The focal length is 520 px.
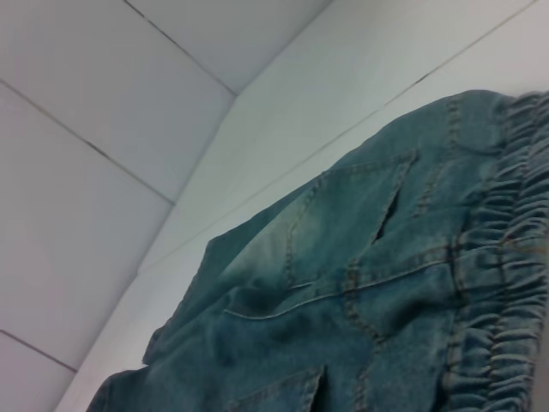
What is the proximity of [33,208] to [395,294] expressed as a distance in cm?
84.9

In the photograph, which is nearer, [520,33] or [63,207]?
[520,33]

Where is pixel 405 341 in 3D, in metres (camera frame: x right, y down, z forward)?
(0.062, 0.066, 0.257)

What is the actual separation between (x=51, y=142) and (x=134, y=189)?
177 mm

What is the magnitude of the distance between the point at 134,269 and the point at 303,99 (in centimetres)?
47.7

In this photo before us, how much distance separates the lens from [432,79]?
1.639ft

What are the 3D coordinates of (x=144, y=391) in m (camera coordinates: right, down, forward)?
(-0.128, 0.174, 0.495)

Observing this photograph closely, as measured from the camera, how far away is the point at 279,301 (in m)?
0.42

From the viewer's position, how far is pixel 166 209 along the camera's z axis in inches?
43.63

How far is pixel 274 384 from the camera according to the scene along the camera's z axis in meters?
0.34

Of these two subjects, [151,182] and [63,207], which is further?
[151,182]

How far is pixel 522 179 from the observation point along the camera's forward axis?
9.94 inches

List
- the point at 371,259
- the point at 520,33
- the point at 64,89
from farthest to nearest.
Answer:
the point at 64,89 > the point at 520,33 > the point at 371,259

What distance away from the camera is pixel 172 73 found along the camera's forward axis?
4.024ft

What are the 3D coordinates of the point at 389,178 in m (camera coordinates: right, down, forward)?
(0.081, -0.021, 0.380)

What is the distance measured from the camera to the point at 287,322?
32.8cm

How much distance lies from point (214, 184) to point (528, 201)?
28.93 inches

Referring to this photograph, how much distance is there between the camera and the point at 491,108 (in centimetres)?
31.3

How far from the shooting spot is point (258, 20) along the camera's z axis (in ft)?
3.82

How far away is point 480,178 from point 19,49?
100.0 centimetres

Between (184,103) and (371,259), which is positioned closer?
(371,259)

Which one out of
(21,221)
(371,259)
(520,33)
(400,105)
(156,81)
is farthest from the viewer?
(156,81)

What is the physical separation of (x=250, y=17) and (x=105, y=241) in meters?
0.58
